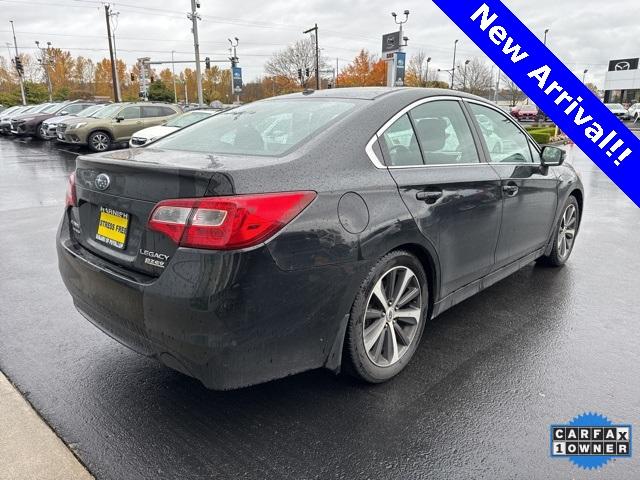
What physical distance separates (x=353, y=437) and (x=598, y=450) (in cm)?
120

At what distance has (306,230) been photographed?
2428 mm

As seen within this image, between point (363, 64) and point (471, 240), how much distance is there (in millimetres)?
68864

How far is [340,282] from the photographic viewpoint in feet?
8.48

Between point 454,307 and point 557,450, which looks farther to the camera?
point 454,307

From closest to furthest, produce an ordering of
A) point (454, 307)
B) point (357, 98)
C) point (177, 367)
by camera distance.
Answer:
point (177, 367), point (357, 98), point (454, 307)

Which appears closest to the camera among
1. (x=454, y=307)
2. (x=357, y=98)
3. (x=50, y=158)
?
(x=357, y=98)

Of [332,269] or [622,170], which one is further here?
[622,170]

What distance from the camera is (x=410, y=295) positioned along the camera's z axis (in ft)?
10.3

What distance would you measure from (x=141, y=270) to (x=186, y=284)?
0.35 meters

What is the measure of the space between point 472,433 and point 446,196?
4.55ft

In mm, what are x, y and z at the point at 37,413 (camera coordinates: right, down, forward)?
(-1502, 923, 2789)

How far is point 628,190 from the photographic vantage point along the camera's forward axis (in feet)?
15.1

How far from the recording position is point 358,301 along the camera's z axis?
273 cm

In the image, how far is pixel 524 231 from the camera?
424cm

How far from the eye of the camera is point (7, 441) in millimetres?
2559

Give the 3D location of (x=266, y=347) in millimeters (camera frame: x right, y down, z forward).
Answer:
(-246, 495, 2414)

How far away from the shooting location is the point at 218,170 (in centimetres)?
235

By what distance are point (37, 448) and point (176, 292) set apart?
3.50ft

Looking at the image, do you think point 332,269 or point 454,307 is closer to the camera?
point 332,269

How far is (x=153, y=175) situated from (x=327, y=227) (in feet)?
2.82

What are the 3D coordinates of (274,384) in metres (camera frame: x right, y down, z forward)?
(-0.27, 0.85, 3.09)

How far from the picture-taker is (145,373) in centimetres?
321
